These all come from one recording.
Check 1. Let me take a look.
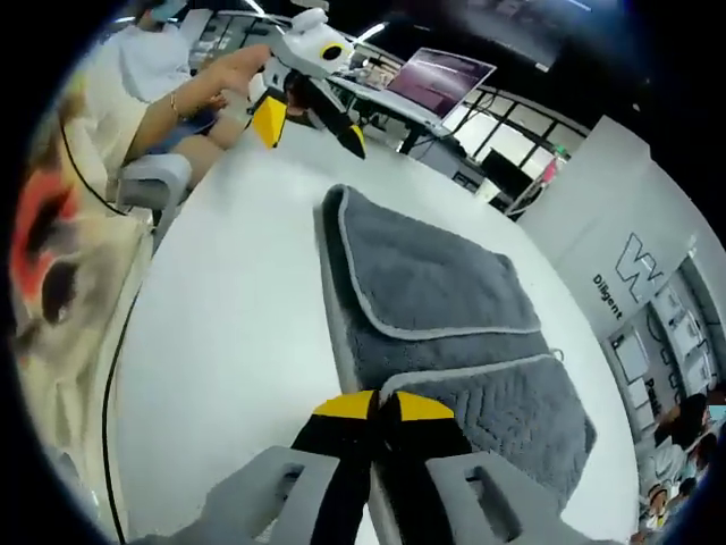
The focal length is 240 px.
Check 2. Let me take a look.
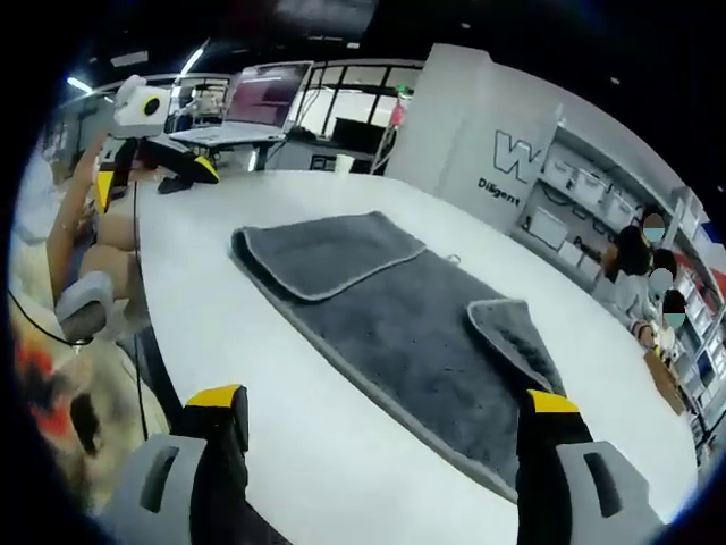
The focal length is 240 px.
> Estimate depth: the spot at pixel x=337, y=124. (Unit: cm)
333.4 cm
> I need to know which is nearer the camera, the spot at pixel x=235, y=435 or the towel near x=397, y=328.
the spot at pixel x=235, y=435
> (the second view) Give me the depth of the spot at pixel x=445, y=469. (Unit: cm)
13.7 cm
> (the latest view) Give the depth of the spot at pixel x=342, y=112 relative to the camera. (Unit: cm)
354.4 cm
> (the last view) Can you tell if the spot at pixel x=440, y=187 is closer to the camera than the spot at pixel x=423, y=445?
no
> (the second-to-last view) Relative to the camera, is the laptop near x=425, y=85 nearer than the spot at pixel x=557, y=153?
yes
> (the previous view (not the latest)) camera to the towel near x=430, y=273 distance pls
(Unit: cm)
22.6 cm
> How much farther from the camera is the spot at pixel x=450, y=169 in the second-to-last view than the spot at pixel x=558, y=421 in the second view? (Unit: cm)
193.9 cm
